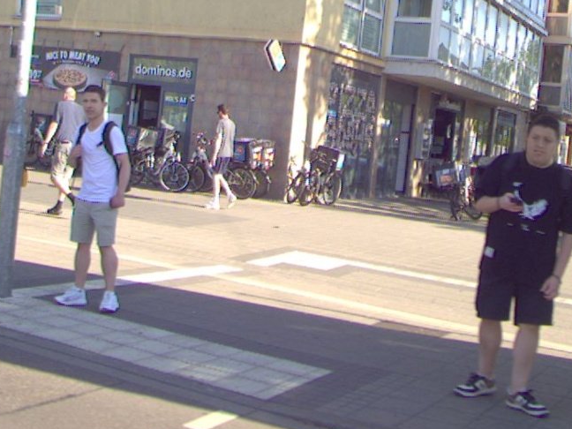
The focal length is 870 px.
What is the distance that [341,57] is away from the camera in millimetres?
19948

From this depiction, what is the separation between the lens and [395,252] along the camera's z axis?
12.7 metres

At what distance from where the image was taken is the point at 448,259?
12.4 m

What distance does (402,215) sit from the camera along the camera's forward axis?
18.6m

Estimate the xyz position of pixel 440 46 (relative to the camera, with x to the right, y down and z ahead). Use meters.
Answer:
(3.98, -4.15, 21.91)

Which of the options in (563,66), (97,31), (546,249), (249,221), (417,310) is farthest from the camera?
(563,66)

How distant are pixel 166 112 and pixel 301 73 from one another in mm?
3604

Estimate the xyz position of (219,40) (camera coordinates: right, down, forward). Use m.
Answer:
(-1.47, -3.73, 19.13)

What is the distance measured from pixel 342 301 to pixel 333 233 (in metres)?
5.43

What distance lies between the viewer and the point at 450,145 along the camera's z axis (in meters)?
28.1

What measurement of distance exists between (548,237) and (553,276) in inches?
8.8

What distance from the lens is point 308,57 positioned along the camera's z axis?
1862 cm

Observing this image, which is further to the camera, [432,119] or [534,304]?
[432,119]

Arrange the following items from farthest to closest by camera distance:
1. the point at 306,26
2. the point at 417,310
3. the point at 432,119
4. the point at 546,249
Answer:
1. the point at 432,119
2. the point at 306,26
3. the point at 417,310
4. the point at 546,249

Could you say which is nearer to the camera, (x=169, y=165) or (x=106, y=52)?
(x=169, y=165)

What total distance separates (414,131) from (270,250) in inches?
540

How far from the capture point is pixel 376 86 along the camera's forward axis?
22120 mm

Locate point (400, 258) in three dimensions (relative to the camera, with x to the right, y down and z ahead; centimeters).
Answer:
(161, 57, 1221)

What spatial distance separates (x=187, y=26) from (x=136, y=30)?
1433 millimetres

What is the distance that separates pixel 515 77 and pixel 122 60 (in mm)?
13863

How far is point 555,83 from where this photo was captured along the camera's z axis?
119 ft

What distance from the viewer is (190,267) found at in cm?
982

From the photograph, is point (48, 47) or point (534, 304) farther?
point (48, 47)
